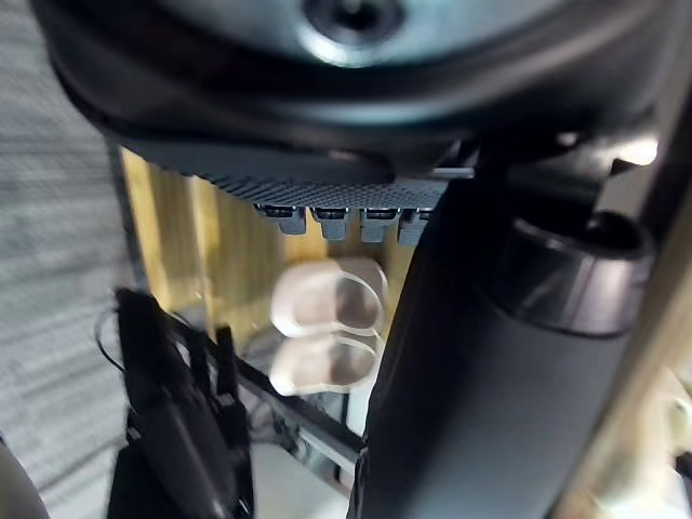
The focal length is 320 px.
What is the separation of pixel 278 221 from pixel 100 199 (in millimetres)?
662

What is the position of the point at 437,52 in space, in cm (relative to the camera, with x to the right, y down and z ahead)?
(0.9, -2.6, 3.7)

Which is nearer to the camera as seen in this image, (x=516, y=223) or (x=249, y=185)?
(x=516, y=223)

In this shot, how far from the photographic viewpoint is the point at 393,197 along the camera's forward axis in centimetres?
7.4

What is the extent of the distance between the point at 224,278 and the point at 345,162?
0.50 meters

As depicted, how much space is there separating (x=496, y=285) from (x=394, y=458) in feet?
0.12

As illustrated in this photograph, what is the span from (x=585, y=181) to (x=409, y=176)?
2.6cm

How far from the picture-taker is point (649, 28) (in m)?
0.03

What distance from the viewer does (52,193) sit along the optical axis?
53.4 centimetres

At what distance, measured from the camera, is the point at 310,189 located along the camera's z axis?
0.07 meters

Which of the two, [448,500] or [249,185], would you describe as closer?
[448,500]

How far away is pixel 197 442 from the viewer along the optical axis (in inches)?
5.83

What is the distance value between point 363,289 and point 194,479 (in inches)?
12.66

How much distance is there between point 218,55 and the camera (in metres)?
0.04

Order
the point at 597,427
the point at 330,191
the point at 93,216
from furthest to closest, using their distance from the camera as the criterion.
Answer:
1. the point at 93,216
2. the point at 597,427
3. the point at 330,191

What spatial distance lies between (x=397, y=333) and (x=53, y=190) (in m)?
0.72

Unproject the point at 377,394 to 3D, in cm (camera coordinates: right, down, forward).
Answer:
(0.4, 2.3, 6.3)

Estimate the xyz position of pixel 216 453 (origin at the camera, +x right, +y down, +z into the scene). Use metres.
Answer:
(-0.073, 0.090, 0.164)

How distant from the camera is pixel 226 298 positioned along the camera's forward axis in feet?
1.71

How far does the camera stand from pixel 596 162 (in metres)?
0.04

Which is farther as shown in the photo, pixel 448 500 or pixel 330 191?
pixel 330 191

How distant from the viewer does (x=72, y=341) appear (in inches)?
24.26

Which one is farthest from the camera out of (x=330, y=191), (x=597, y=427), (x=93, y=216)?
(x=93, y=216)
